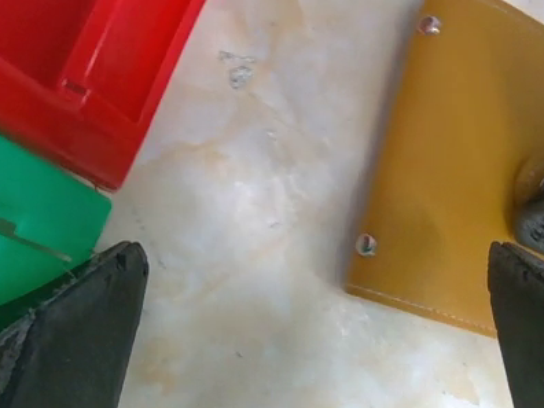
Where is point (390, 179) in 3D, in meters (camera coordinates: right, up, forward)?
(0.036, 0.008, 0.179)

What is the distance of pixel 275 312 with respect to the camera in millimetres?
179

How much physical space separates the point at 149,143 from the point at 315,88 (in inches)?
2.15

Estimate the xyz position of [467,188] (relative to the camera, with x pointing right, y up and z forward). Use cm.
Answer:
(6.1, 0.5, 18.2)

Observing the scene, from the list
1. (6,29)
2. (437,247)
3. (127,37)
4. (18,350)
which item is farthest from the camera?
(437,247)

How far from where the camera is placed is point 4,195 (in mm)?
109

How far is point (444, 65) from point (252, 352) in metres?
0.106

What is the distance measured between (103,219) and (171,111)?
0.050 metres

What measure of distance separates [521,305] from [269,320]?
7.8cm

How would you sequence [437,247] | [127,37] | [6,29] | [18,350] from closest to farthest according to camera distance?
[18,350]
[127,37]
[6,29]
[437,247]

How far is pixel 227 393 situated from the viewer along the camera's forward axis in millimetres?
174

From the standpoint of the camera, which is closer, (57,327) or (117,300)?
(57,327)

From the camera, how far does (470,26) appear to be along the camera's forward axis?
184 millimetres

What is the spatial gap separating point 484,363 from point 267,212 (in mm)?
93

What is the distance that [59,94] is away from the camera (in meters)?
0.118

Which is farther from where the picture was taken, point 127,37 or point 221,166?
point 221,166

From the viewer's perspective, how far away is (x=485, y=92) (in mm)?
184

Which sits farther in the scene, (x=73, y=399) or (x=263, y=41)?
(x=263, y=41)

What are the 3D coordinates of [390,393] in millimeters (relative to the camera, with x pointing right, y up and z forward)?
(38, -60, 189)

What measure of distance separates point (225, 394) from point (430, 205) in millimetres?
82

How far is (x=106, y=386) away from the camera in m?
0.127

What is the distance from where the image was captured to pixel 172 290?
171 mm

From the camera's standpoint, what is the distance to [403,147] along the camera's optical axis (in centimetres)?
18.1
